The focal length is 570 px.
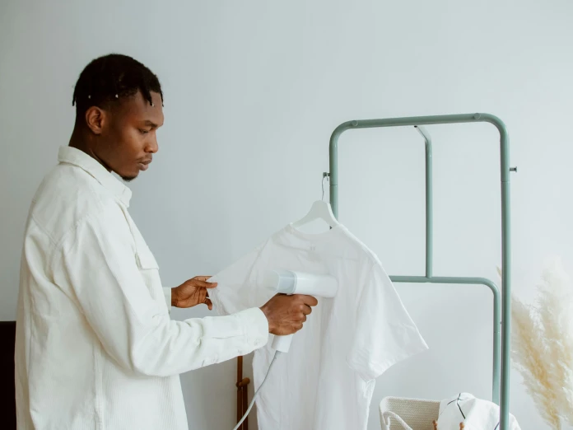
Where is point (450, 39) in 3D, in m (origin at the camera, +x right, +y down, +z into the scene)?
(0.55, -0.59, 1.91)

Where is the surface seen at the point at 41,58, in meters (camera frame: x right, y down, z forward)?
(-0.98, -0.63, 2.29)

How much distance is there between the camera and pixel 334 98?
2025mm

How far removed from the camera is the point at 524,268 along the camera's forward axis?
185 centimetres

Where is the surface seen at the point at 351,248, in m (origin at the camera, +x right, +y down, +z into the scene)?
(0.15, 0.08, 1.34)

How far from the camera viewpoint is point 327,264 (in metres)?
1.39

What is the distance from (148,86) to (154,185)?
1.10m

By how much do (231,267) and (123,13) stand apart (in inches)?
50.6

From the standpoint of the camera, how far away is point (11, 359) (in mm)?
1898

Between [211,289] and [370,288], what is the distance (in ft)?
1.46

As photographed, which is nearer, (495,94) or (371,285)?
(371,285)

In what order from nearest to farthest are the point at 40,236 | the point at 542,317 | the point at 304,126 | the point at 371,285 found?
the point at 40,236
the point at 371,285
the point at 542,317
the point at 304,126

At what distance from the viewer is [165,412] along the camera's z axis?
3.61 feet

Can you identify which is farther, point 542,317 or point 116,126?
point 542,317

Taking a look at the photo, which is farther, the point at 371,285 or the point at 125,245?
the point at 371,285

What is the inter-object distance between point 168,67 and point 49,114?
52 cm

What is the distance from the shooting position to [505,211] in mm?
1343

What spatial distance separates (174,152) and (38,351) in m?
1.24

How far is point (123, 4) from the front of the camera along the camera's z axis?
7.32ft

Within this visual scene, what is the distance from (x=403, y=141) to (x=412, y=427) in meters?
0.93

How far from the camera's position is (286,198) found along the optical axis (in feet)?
6.75

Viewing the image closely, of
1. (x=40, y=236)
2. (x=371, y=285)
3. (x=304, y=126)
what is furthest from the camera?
(x=304, y=126)

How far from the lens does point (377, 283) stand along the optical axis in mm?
1271
